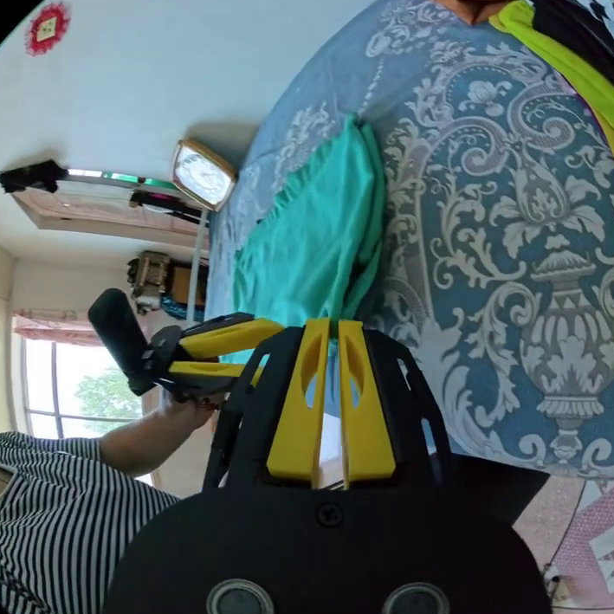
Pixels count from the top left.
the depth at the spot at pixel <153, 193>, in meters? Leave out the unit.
1.65
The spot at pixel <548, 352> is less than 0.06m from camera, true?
No
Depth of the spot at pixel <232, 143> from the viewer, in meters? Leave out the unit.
1.26
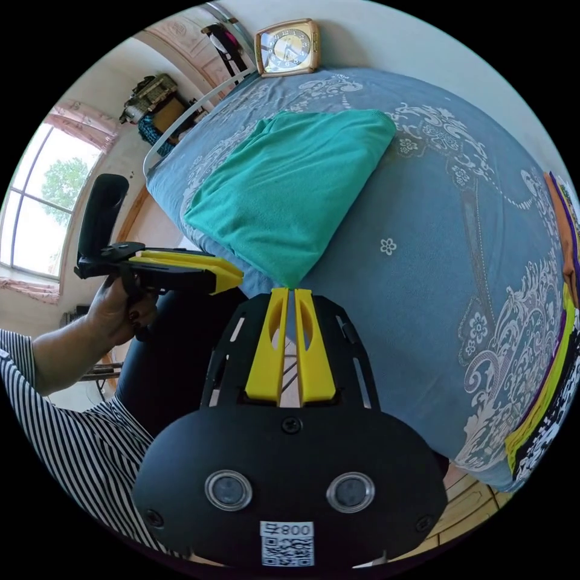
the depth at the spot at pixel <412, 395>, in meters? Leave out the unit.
0.20
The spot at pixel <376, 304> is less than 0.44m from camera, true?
Yes
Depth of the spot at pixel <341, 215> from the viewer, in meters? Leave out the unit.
0.25
